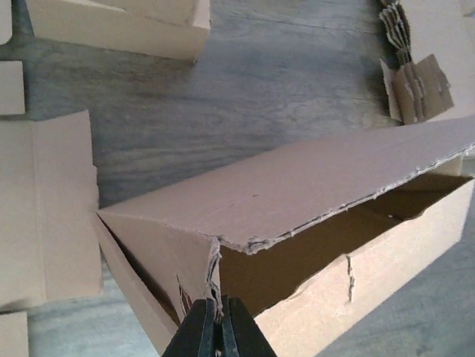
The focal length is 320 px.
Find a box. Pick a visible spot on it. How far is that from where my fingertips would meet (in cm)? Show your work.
Where the fingertips would meet: pixel (218, 316), depth ~ 9.5 cm
Box: pixel (117, 29), depth ~ 33.7 cm
Forward = object depth - fingertip depth = 33.7 - 9.5 = 24.2 cm
Right of the fingertips ~ -10.5 cm
Down from the fingertips ~ -21.5 cm
Distance = sqrt(forward**2 + right**2 + down**2) = sqrt(24.2**2 + (-10.5)**2 + (-21.5)**2) = 34.0 cm
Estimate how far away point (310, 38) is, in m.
0.48
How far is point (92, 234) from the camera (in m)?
0.31
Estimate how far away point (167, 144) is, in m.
0.37
